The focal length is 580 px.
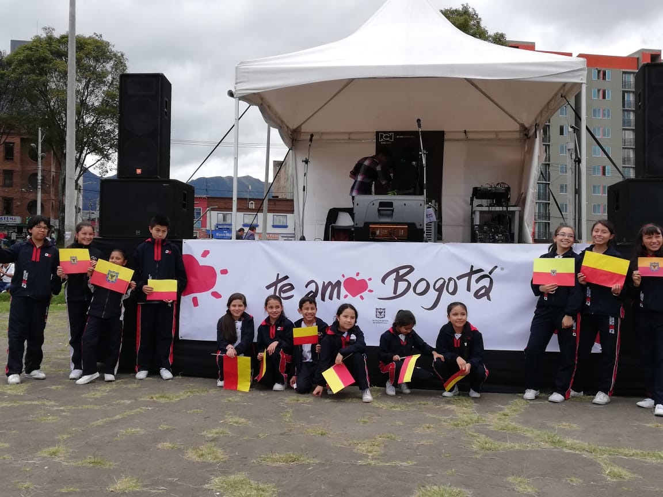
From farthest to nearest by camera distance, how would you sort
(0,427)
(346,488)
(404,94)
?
(404,94) > (0,427) > (346,488)

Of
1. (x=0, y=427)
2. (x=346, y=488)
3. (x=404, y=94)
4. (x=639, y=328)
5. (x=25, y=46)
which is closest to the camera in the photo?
(x=346, y=488)

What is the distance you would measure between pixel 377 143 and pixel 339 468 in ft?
23.2

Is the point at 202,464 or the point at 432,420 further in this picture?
the point at 432,420

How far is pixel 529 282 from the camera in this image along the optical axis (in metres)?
5.05

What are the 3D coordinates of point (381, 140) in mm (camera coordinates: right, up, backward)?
(807, 1749, -9461)

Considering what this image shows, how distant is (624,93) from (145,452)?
84240mm

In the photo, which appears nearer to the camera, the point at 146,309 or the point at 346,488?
the point at 346,488

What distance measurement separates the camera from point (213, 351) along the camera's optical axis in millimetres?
5430

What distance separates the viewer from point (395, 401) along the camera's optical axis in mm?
4688

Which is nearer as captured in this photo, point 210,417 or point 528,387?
point 210,417

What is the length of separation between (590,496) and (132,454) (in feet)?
7.70

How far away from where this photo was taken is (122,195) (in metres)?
5.74

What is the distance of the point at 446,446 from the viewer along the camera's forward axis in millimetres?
3438

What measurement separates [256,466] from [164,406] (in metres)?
1.53

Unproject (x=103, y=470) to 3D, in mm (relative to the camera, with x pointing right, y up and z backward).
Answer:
(-1152, -1126, -2955)

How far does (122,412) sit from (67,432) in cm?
55

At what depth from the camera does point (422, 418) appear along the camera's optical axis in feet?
13.5

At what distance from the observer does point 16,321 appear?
16.8 ft

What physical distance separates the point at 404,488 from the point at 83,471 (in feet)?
5.26

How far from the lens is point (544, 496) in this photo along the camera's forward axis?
8.76 feet

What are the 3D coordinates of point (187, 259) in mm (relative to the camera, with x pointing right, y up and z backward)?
(-1379, -108, -5605)

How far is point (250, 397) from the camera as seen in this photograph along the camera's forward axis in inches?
187
